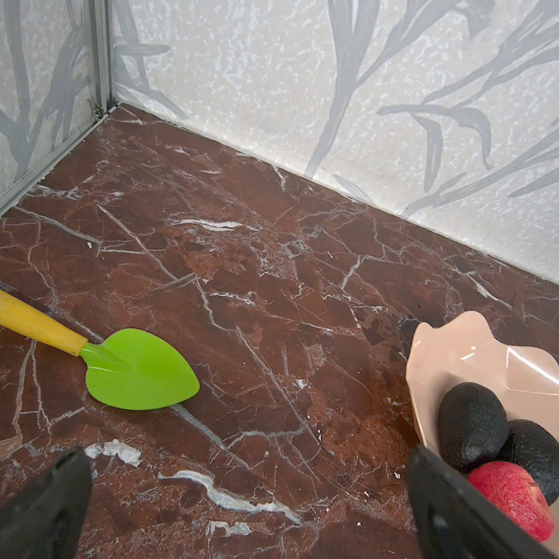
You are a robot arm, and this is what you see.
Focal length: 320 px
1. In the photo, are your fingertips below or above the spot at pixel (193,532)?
above
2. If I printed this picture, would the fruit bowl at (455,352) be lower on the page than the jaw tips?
no
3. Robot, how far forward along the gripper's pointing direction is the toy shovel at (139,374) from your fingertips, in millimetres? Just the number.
172
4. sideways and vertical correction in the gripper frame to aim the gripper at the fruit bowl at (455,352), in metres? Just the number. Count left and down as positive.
(-0.259, 0.157)
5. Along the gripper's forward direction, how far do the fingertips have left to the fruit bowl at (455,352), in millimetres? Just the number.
248
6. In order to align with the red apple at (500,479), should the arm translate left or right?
right
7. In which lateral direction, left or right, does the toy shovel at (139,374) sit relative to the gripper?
left
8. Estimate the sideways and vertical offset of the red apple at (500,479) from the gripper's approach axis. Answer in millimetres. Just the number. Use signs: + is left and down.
(-221, 176)
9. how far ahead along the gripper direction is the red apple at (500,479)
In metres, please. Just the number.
0.111
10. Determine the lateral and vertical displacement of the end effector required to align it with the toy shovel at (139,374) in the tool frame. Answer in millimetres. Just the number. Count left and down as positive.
(98, 118)
